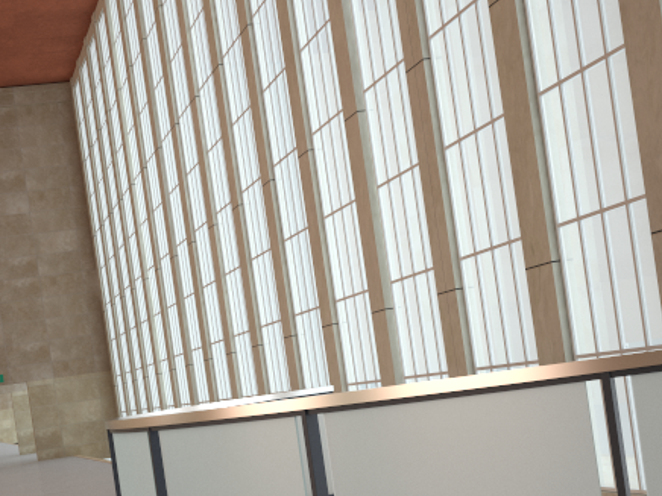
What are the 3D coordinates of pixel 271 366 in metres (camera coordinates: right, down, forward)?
(-1.47, 2.89, 32.75)

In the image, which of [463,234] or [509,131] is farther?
[463,234]

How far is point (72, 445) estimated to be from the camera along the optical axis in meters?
61.2

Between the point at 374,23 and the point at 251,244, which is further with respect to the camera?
the point at 251,244

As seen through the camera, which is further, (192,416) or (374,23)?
(374,23)

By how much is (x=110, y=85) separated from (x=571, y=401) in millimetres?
46146

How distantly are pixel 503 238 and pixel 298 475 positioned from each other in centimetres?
1036

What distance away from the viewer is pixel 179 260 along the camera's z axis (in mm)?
42729

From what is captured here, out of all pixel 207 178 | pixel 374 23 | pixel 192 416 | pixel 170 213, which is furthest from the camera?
pixel 170 213

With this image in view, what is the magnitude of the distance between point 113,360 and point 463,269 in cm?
4292

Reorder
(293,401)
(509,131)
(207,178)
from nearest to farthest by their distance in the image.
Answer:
(293,401), (509,131), (207,178)

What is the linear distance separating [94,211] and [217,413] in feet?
173

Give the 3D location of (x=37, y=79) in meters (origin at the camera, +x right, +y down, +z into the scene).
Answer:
(-13.47, -7.68, 62.06)

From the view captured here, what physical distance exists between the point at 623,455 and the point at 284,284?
73.8ft

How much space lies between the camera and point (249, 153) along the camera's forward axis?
32.4m

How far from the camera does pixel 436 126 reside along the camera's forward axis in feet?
68.0

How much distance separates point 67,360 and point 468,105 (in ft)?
147

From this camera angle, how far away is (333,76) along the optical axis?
25.5 meters

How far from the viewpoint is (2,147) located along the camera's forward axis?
62191 mm

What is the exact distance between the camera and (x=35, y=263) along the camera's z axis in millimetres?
61876

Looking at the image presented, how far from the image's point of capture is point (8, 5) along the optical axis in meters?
50.7

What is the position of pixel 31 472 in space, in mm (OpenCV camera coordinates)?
(-11025, 8220, 48332)

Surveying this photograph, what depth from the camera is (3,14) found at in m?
51.7
